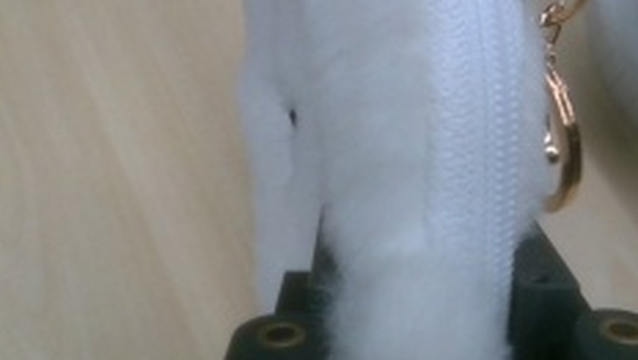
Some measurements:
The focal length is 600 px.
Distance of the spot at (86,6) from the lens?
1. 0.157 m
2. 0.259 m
2
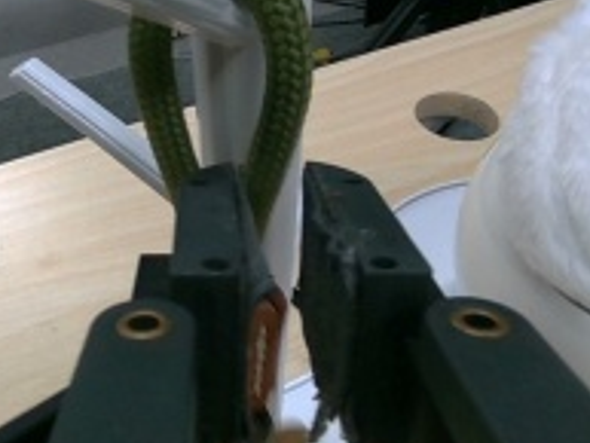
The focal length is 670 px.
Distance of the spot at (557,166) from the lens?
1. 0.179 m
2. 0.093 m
1
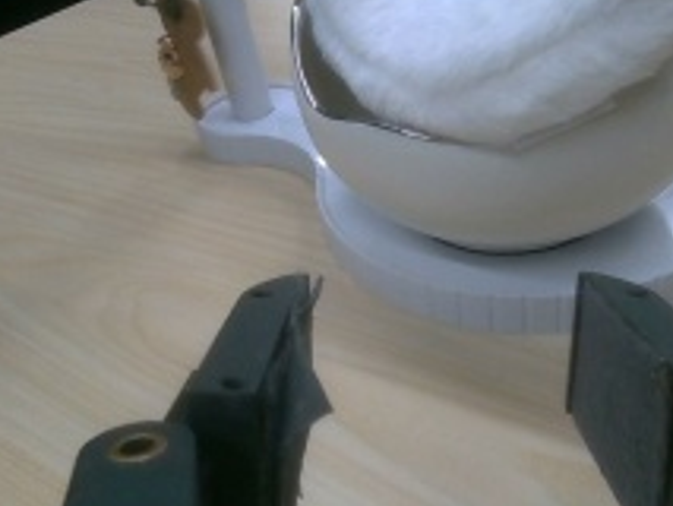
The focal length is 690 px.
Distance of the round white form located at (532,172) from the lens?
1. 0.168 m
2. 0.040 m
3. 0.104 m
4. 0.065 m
1
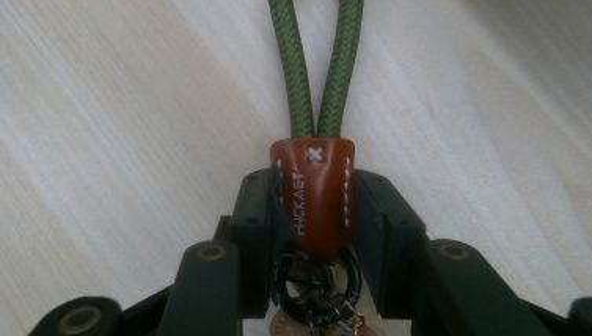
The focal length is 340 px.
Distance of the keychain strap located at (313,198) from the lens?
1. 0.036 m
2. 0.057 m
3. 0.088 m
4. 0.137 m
3
